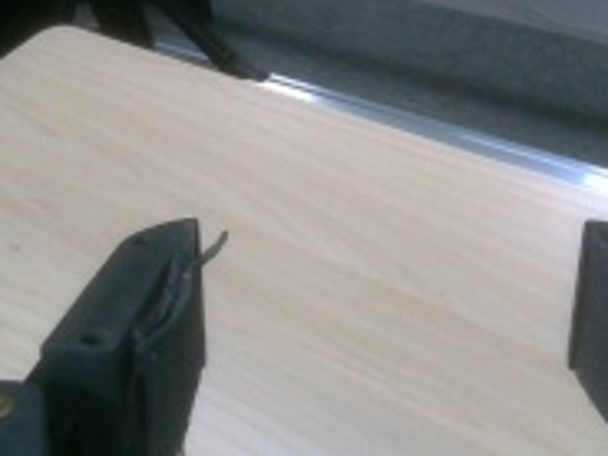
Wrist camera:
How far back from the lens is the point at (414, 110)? ~145 cm
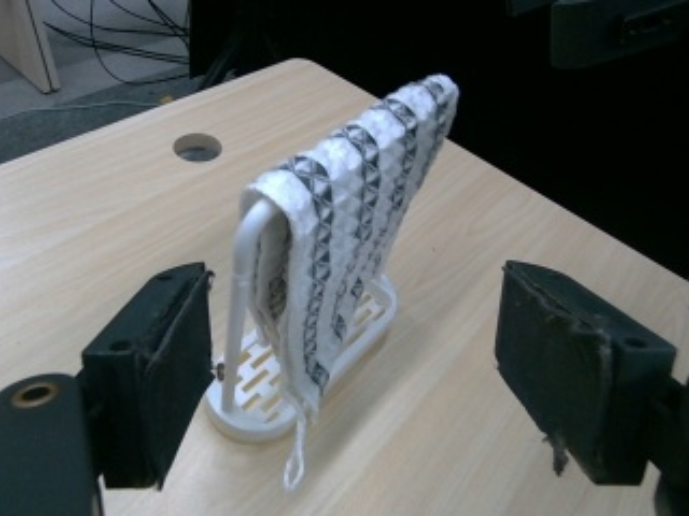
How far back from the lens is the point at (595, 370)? ~7 cm
